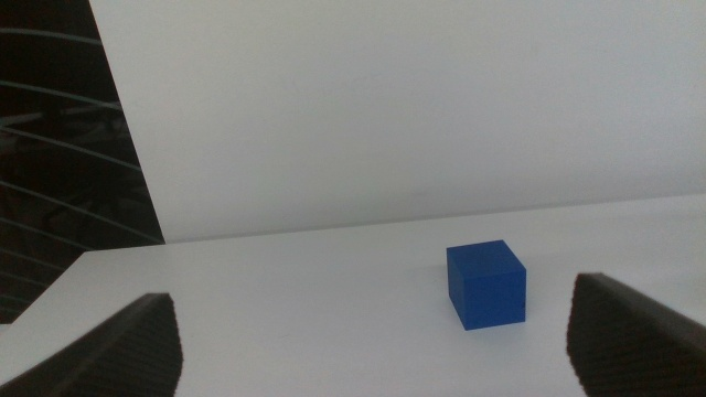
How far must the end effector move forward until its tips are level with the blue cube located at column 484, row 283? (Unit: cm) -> Approximately 24 cm
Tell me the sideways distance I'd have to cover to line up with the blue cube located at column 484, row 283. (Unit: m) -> 0.10 m to the right
